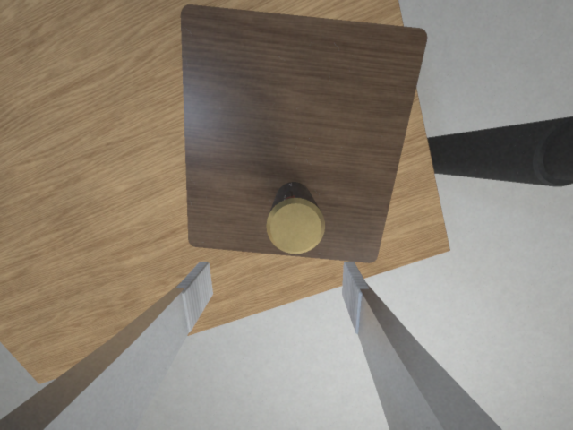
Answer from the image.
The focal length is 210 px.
Depth estimate for the can seen at (295, 219), please. Use centimetres.

18.3 cm

How far off is the spot at (154, 234) from whoever took this picture in centimetres?

33.3 cm

How far apart, point to point, are the spot at (277, 89) and the can seen at (295, 219) in centimetres?

19.5 cm

Say the depth of the spot at (562, 356). Use centimetres.

124.4 cm

